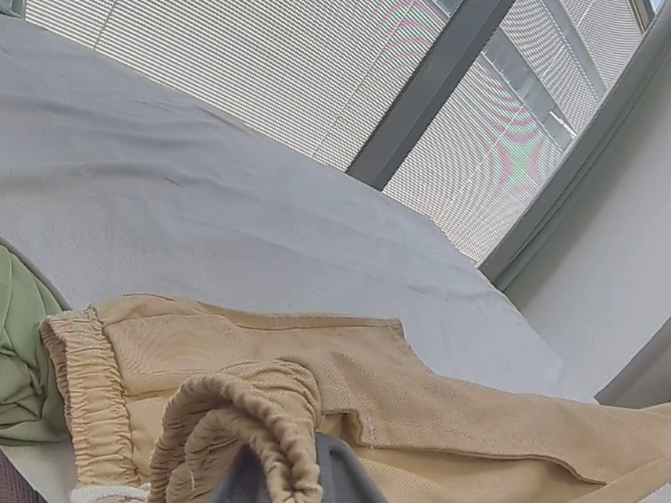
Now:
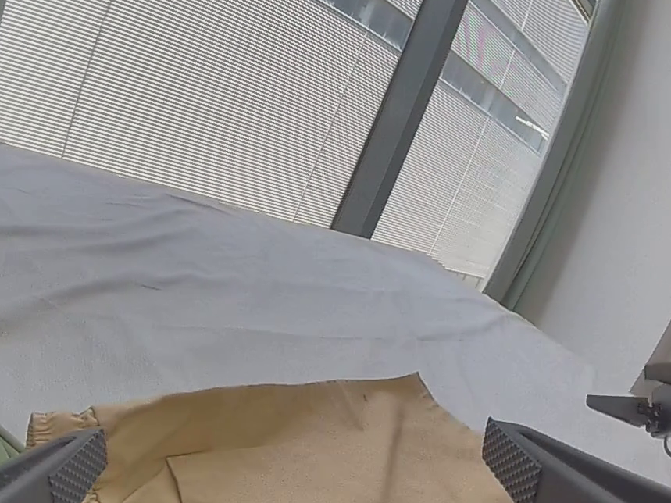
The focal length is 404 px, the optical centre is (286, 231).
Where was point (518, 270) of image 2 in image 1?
[516, 255]
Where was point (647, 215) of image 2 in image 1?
[651, 235]
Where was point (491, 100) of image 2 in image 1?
[529, 88]
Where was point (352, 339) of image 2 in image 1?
[348, 270]
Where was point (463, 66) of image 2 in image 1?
[509, 48]
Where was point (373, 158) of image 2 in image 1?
[400, 114]
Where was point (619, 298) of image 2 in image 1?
[604, 307]
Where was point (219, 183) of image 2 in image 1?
[246, 108]
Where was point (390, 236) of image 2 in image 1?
[401, 194]
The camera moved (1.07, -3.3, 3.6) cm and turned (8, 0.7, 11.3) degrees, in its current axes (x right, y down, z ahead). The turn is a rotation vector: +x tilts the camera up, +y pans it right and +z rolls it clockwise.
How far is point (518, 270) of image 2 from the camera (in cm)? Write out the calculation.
Same point in image 1: (516, 255)
Lens distortion: too large to triangulate
Estimated depth ~ 187.9 cm
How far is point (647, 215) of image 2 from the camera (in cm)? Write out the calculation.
Same point in image 1: (651, 235)
Lens distortion: too large to triangulate
Estimated depth ~ 147.4 cm
